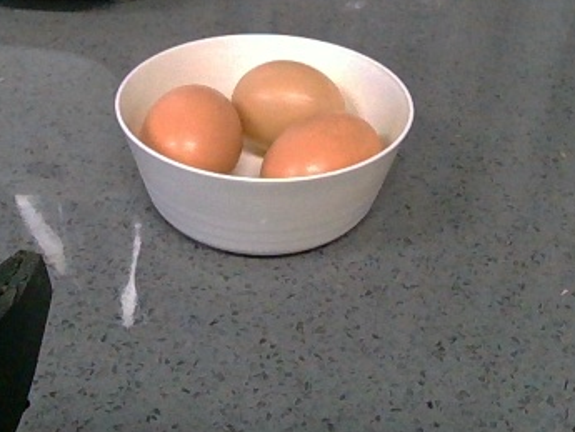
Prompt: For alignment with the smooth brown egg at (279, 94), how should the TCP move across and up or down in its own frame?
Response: 0.3cm to the right and 6.1cm down

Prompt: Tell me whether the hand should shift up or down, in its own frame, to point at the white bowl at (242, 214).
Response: down

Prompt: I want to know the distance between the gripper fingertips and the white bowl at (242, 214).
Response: 13.1cm

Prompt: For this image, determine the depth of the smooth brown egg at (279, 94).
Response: 28.2cm

